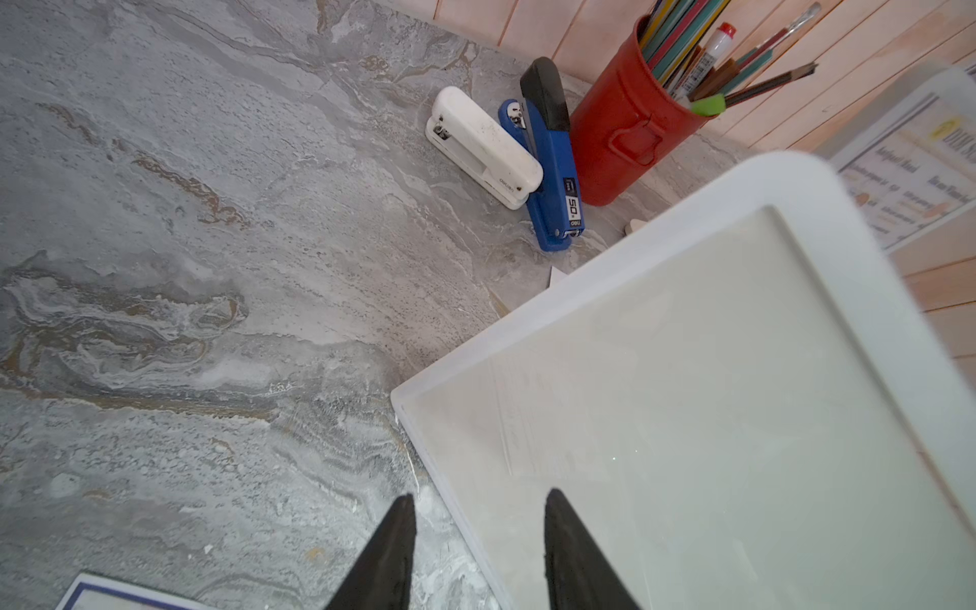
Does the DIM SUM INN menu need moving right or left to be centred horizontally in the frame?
left
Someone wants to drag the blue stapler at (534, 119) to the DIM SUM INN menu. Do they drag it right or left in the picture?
right
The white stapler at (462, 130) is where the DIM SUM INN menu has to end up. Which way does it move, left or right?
left
